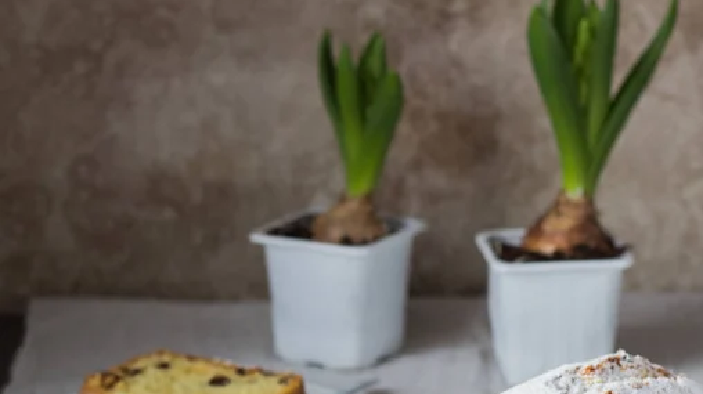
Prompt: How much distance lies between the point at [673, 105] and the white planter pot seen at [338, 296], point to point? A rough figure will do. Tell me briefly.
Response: 0.3 meters

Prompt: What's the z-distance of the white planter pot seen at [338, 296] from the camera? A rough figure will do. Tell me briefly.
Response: 1.2 meters, roughly.

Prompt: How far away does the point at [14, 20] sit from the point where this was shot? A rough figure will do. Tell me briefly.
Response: Roughly 1.3 meters from the viewpoint.

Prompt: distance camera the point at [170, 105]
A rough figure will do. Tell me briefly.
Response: It's roughly 1.3 meters from the lens.

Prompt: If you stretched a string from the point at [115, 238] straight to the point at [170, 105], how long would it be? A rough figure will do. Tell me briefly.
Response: I'd say 0.1 meters.

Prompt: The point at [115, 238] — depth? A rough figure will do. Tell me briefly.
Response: 1.4 meters from the camera.

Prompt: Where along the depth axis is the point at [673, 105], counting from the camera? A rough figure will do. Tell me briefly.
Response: 1.3 meters or so.

